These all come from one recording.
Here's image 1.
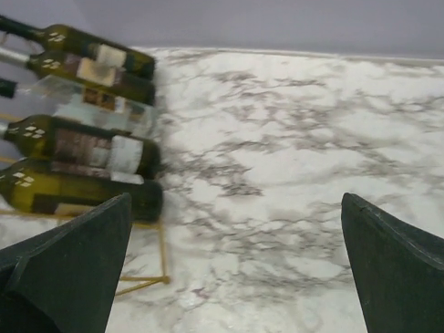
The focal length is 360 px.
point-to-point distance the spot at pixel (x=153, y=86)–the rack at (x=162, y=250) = 33.9 cm
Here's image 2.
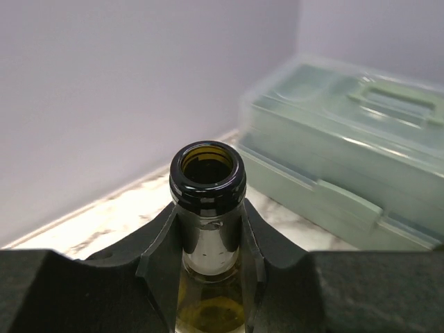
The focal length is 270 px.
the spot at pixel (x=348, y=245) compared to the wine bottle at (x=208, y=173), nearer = the wine bottle at (x=208, y=173)
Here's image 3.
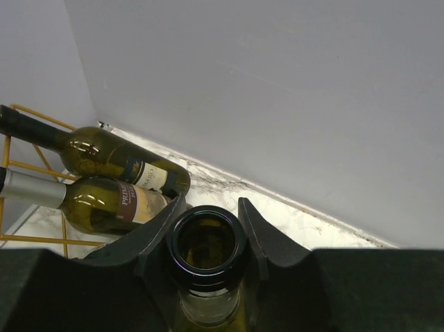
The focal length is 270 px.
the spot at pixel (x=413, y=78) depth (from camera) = 32.2 cm
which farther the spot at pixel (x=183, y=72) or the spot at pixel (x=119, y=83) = the spot at pixel (x=119, y=83)
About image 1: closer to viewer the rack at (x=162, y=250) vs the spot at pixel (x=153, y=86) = the rack at (x=162, y=250)
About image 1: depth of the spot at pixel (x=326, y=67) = 67.6 cm
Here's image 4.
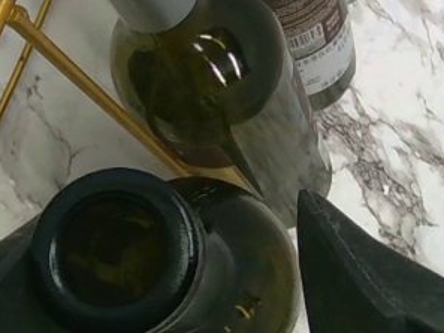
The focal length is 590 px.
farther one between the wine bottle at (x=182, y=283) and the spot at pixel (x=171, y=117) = the spot at pixel (x=171, y=117)
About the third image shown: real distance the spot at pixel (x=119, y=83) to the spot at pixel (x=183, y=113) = 13.2 cm
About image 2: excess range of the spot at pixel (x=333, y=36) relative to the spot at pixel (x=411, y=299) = 53.9 cm
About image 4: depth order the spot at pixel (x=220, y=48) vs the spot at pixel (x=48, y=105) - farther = the spot at pixel (x=48, y=105)
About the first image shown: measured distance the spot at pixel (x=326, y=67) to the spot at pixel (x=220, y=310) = 47.7 cm
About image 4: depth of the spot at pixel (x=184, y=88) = 21.6 cm
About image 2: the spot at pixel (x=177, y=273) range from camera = 11.2 cm
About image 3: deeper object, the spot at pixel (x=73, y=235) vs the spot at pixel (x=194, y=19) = the spot at pixel (x=73, y=235)
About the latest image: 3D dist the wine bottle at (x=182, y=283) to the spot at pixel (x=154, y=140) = 14.1 cm
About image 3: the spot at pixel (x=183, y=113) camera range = 50.8 cm
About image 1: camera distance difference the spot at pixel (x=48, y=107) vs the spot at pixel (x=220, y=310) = 11.3 cm
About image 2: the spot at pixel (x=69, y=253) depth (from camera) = 50.0 cm
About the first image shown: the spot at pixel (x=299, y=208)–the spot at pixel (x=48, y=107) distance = 42.9 cm
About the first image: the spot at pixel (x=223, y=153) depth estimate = 63.1 cm
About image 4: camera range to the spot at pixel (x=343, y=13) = 33.3 cm
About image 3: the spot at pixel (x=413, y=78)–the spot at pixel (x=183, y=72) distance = 31.9 cm
